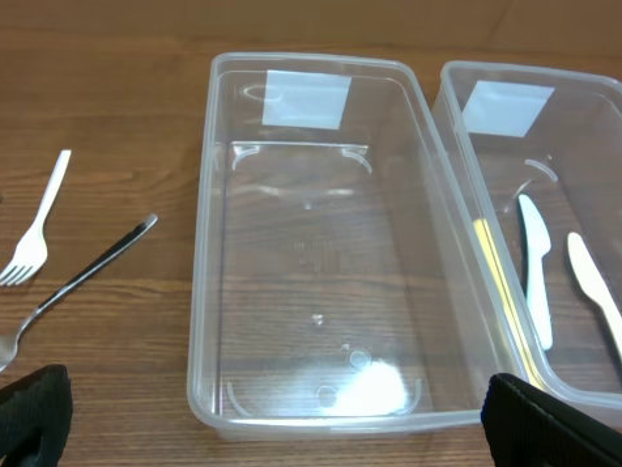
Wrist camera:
Question: Which way must the pale silvery utensil handle near (x=541, y=306) move, left or right in the image, to line up with the gripper? Return JSON.
Answer: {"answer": "left"}

Question: In the photo, does the metal handle near (x=131, y=237) lie right or left of the white fork near (x=26, y=262)? Return JSON.
Answer: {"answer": "right"}

